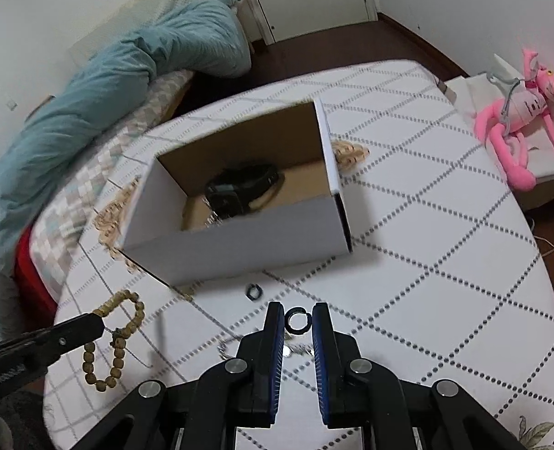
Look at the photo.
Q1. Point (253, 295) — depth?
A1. 22.3 cm or so.

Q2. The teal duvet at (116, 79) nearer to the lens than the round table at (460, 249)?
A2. nope

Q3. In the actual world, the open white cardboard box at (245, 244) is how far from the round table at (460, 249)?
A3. Straight line: 16.4 cm.

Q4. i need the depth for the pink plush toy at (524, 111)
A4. It's 45.7 cm away.

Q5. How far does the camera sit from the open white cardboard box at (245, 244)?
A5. Its depth is about 20.2 cm.

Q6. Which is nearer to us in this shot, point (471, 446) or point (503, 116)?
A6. The closer one is point (471, 446).

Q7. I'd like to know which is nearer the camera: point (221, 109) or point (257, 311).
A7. point (257, 311)

